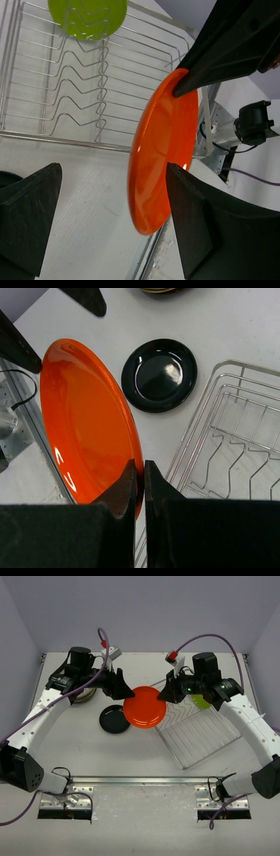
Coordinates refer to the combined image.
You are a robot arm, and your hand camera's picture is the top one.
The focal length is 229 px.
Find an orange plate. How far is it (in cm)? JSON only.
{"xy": [164, 151], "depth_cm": 23.3}
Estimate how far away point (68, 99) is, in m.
0.457
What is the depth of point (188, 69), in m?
0.194
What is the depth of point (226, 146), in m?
0.595
